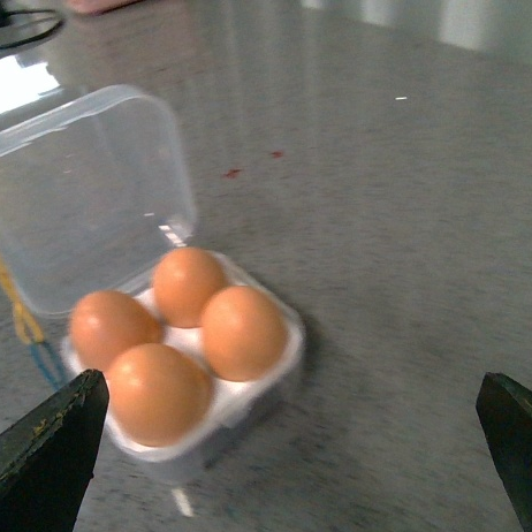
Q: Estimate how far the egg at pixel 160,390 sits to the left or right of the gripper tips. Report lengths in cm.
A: Close to 4 centimetres left.
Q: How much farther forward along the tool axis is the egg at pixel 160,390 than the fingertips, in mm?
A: Around 58 millimetres to go.
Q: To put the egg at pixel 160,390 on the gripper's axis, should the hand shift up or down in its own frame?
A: It's down in the gripper's frame.
